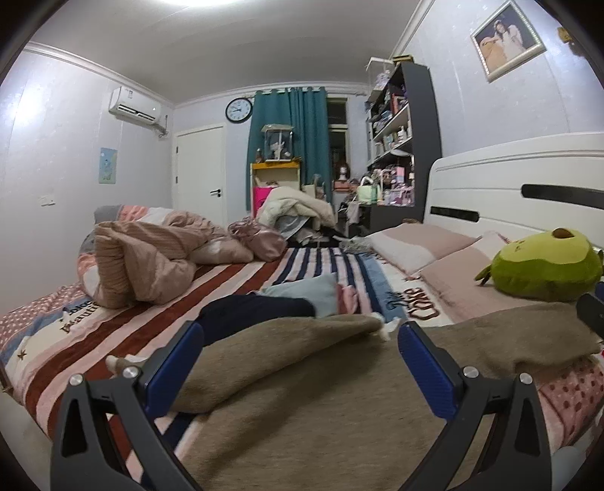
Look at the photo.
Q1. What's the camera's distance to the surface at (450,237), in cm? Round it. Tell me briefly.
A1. Around 93 centimetres.

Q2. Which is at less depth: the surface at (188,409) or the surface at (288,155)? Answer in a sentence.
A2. The surface at (188,409) is closer to the camera.

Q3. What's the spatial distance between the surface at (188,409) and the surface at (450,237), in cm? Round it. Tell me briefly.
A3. roughly 115 centimetres

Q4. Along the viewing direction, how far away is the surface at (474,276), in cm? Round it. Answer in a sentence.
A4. It's about 56 centimetres away.

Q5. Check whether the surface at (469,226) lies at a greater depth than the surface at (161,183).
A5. No.

